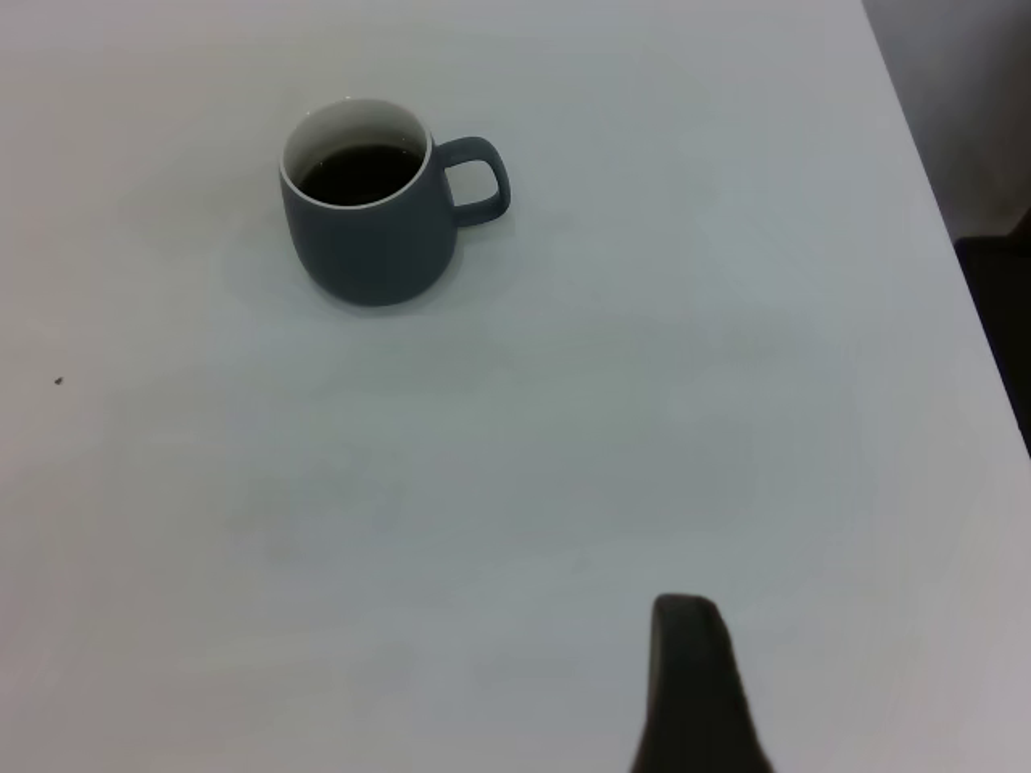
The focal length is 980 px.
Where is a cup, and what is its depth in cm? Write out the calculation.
Pixel: (380, 250)
Opposite edges: (307, 116), (450, 259)
Apparent span = √((450 - 307)² + (259 - 116)²) = 202 px
Real span ≈ 10.8 cm
Depth = focal length × real span / apparent span = 980 × 10.8 / 202 = 52.4 cm
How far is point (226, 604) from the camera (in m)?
0.47
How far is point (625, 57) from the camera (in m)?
0.64
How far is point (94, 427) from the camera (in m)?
0.52
